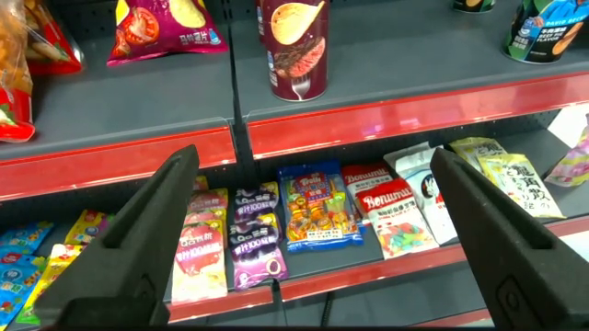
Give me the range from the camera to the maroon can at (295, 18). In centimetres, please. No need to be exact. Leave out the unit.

27

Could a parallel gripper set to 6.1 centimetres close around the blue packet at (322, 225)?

nope

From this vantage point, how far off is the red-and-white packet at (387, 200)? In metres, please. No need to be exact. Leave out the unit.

0.68

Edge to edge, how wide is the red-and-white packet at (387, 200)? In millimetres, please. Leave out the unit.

109

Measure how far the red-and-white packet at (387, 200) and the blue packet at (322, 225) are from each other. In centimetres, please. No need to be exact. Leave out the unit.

16

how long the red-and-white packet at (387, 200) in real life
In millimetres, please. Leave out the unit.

164

